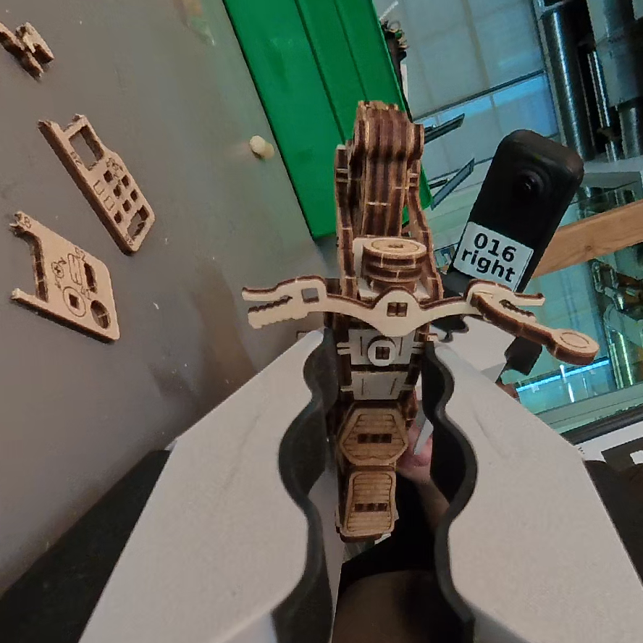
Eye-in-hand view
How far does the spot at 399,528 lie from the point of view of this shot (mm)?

The camera is 343 mm from the spot at 399,528.

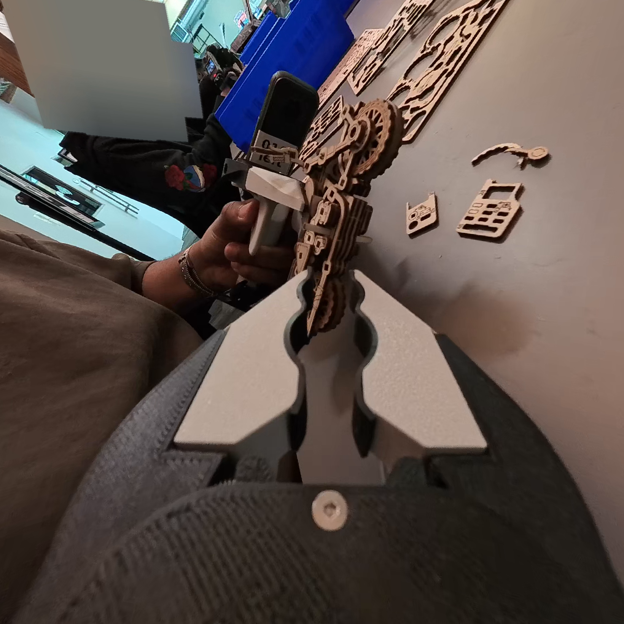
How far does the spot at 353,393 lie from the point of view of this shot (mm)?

The camera is 183 mm from the spot at 353,393.

